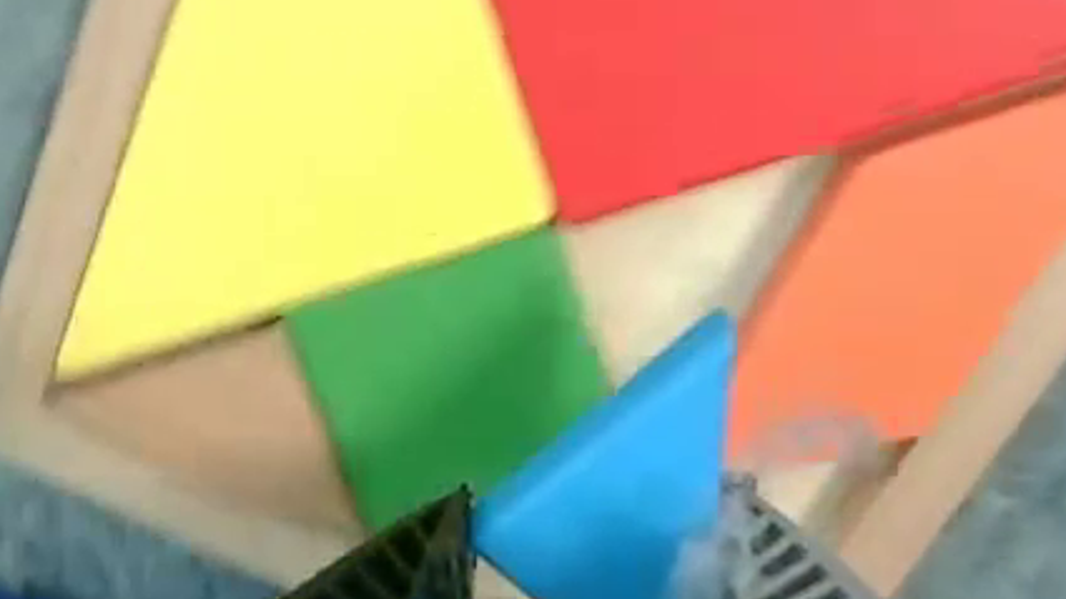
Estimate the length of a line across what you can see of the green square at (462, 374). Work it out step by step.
Actual span ≈ 3.6 cm
Endpoints: (326, 420), (588, 333)
Span in the image = √((588 - 326)² + (420 - 333)²) = 276 px
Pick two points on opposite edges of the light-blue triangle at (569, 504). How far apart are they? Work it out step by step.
Actual span ≈ 2.3 cm
Endpoints: (489, 496), (714, 521)
Span in the image = √((714 - 489)² + (521 - 496)²) = 226 px
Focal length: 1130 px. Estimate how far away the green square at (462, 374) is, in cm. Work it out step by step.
Depth = focal length × actual span / span in the image = 1130 × 3.6 / 276 = 14.7 cm
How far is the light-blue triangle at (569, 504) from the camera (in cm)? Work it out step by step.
Depth = focal length × actual span / span in the image = 1130 × 2.3 / 226 = 11.5 cm
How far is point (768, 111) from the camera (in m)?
0.126
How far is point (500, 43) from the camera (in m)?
0.127
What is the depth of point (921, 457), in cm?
14.2
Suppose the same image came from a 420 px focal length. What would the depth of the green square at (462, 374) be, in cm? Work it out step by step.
Depth = focal length × actual span / span in the image = 420 × 3.6 / 276 = 5.5 cm
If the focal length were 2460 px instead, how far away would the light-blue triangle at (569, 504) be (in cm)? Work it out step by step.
Depth = focal length × actual span / span in the image = 2460 × 2.3 / 226 = 25.0 cm
